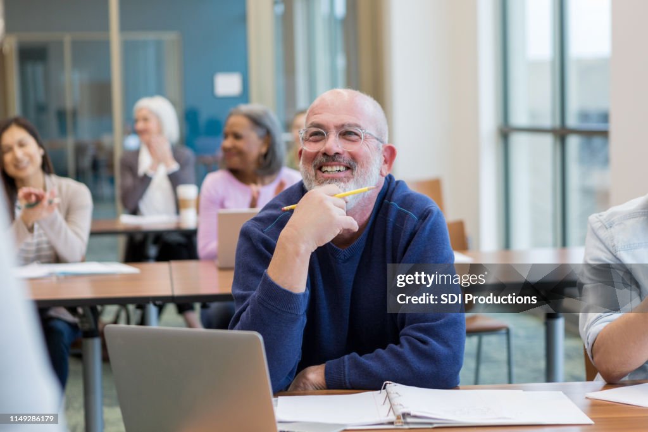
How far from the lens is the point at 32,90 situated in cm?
735

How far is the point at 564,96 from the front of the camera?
4848mm

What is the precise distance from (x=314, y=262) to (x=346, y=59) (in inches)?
201

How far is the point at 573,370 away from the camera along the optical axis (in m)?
4.07

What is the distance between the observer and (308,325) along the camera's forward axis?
1823mm

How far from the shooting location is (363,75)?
262 inches

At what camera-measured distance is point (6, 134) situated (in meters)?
3.50

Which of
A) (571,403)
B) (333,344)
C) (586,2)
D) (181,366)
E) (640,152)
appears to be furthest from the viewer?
(586,2)

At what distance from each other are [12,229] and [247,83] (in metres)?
3.82

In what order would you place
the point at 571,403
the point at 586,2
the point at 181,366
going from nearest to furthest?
the point at 181,366 < the point at 571,403 < the point at 586,2

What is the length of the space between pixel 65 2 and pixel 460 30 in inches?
141

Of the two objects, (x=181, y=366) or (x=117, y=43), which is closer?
(x=181, y=366)

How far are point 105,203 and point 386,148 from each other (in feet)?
18.5

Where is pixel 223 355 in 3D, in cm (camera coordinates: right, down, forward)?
(-15, 21, 119)

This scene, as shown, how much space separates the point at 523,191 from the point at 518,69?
2.80ft

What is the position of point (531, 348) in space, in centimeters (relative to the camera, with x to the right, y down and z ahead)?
(122, 78, 462)

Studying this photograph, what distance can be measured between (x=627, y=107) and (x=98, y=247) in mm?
5551

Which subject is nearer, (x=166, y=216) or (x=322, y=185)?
(x=322, y=185)

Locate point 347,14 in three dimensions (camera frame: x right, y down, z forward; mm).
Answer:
(200, -1691, 6645)

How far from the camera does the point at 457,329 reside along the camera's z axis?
1.70 meters

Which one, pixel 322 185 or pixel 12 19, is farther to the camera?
pixel 12 19

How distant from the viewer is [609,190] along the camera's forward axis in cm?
428

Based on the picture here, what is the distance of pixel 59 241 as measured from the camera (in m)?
3.29
